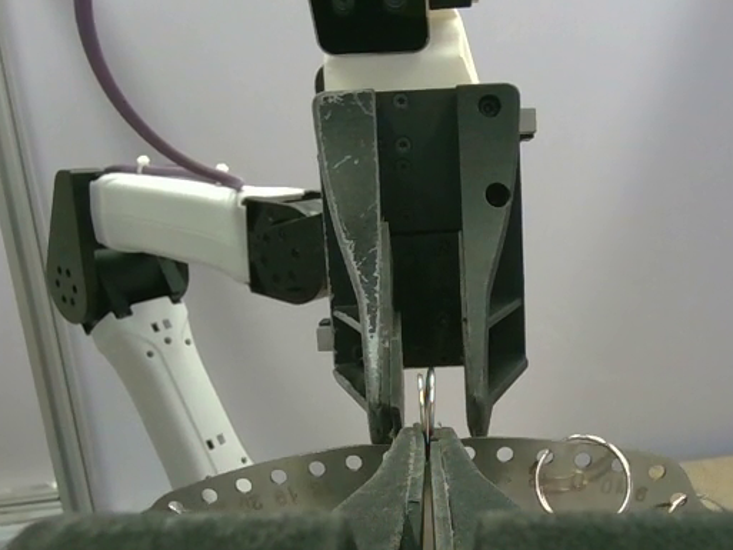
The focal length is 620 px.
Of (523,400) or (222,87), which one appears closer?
(222,87)

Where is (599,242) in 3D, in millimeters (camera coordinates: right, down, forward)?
(297, -42, 766)

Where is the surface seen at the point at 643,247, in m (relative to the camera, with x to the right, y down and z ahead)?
(0.358, -0.035, 0.768)

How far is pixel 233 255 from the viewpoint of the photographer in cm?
40.1

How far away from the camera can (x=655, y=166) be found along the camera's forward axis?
0.750m

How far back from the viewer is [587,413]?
0.807 meters

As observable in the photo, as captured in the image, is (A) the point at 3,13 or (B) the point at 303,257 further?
(A) the point at 3,13

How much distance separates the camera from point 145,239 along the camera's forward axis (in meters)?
0.462

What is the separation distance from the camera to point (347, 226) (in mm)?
203

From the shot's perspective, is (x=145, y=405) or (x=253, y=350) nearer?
(x=145, y=405)

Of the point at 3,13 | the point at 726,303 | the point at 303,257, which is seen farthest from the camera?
the point at 726,303

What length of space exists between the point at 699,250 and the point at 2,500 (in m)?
0.986

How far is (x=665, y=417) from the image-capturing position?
811 mm

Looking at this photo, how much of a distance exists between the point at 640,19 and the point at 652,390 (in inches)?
18.71

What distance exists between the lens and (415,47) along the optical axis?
23.6cm

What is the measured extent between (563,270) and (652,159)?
177mm

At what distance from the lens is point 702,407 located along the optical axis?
81.0cm

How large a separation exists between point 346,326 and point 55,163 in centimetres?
64.1

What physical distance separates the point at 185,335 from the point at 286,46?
36.8 cm

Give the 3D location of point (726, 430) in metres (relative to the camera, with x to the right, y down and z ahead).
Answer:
(0.510, 0.221, 0.816)

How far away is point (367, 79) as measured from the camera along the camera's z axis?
0.793 feet

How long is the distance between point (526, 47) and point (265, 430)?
57.1 cm

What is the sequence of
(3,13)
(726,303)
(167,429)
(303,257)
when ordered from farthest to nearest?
(726,303) → (3,13) → (167,429) → (303,257)
